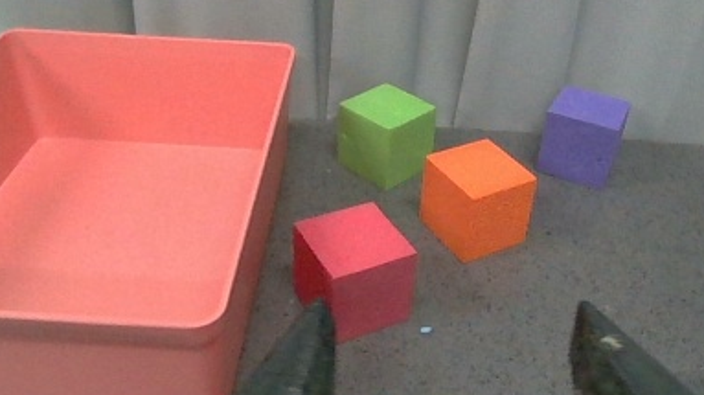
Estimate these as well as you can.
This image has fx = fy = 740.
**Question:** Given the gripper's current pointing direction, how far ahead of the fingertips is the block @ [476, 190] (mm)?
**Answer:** about 377 millimetres

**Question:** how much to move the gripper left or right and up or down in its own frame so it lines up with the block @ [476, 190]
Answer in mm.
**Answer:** right 63 millimetres, down 195 millimetres

